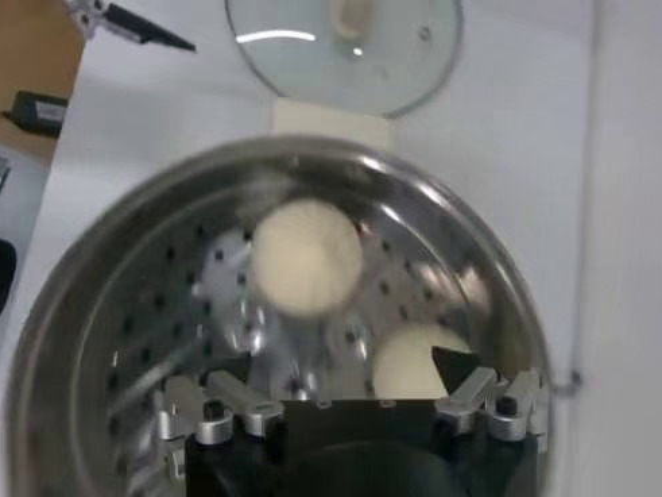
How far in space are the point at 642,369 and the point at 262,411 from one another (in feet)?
1.447

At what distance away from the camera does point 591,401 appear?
489mm

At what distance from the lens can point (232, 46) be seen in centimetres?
50.0

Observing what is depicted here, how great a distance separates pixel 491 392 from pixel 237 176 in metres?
0.192

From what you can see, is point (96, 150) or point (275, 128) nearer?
point (275, 128)

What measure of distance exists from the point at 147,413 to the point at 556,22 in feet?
2.098

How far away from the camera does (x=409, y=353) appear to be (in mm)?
298

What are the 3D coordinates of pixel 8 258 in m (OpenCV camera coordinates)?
(-0.638, 0.020, 0.860)

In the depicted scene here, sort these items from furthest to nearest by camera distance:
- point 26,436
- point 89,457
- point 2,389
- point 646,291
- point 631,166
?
point 631,166 → point 646,291 → point 2,389 → point 89,457 → point 26,436

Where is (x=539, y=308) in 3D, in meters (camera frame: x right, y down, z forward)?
(0.237, 0.068, 0.505)

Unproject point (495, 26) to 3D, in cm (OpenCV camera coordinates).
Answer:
(20.4, -27.6, 55.7)

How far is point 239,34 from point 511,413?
483 millimetres

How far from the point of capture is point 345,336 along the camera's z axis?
1.045 feet

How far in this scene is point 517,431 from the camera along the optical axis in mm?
147

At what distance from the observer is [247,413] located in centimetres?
14.9

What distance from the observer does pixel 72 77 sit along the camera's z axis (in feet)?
3.840

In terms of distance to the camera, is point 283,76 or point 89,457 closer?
point 89,457

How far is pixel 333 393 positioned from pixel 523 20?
0.524m

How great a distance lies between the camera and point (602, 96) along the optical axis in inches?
22.27

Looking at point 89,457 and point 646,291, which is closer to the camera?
point 89,457

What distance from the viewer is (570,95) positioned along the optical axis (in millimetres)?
560

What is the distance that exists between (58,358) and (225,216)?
0.133 meters

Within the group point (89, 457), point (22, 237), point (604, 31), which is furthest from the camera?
point (22, 237)
